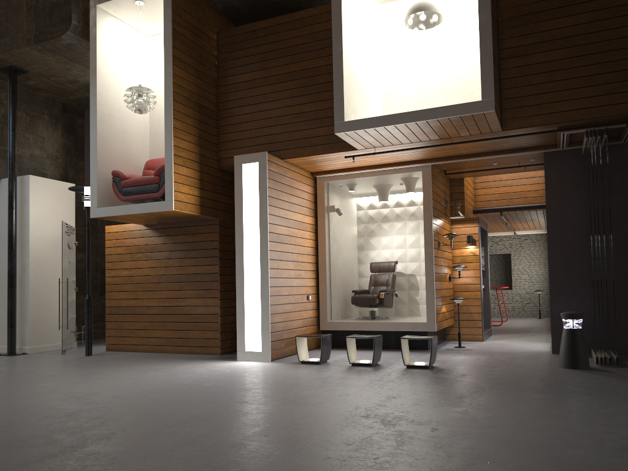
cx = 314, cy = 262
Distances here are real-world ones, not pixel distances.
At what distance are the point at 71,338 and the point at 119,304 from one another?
125 cm

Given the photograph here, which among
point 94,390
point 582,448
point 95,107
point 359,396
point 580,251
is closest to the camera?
point 582,448

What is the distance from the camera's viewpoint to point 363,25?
7962 mm

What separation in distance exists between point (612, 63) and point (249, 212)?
5121 mm

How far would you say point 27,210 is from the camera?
32.1 feet

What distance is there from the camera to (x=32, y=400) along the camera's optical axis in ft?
17.8

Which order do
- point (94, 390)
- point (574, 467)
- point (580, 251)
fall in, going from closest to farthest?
point (574, 467) → point (94, 390) → point (580, 251)

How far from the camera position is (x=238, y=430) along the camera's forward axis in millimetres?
4066

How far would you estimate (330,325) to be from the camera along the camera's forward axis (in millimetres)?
9386

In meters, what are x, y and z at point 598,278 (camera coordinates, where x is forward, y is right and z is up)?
(7.10, 3.72, -0.21)

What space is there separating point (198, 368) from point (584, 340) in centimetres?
495

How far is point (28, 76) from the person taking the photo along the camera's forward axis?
10.1 metres

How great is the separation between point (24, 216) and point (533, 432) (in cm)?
926

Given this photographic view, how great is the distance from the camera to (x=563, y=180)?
8100 millimetres

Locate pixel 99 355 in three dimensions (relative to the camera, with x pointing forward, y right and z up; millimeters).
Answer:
(9169, -3628, -1565)

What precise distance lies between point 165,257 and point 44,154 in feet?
13.0

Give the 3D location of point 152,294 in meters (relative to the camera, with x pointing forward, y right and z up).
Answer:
(9.40, -2.80, -0.54)

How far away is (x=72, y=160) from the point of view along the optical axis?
1162cm

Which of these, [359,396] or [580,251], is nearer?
[359,396]

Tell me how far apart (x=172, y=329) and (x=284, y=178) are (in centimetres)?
321

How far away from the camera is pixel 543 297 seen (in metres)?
16.8

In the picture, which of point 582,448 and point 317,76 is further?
point 317,76

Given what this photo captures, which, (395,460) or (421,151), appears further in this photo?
(421,151)
